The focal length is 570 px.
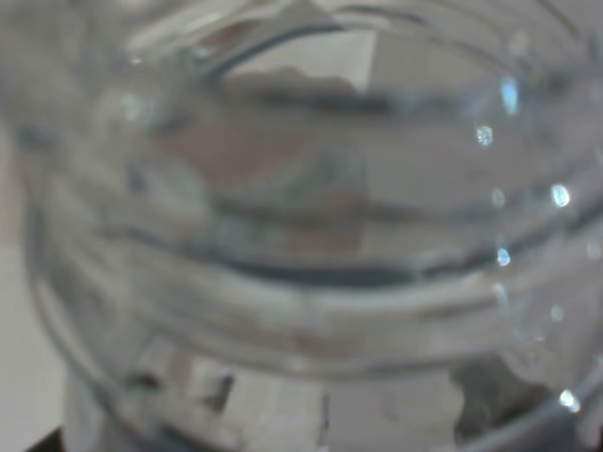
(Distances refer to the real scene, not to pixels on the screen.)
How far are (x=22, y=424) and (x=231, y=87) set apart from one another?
19.9cm

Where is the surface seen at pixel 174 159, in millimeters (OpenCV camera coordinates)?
(-57, -32, 262)

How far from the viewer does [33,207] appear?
235mm

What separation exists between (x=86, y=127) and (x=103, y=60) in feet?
0.112

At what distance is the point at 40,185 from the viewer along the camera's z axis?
23.7 cm

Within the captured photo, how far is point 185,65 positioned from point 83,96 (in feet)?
0.161

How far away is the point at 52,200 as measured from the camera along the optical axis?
23.5 cm

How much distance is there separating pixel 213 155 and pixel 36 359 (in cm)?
13.2

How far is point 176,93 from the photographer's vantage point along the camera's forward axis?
0.884 feet

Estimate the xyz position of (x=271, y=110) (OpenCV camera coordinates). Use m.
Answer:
(-0.014, -0.059, 0.281)

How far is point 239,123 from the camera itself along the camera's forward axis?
0.901ft

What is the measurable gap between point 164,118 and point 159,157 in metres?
0.020

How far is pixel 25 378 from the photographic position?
279 millimetres

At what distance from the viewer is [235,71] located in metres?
0.280

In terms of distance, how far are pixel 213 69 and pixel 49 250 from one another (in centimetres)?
11.4

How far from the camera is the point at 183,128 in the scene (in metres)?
0.267

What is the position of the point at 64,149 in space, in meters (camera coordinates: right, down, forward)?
(-0.101, -0.034, 0.245)

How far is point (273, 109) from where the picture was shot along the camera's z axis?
0.281 metres
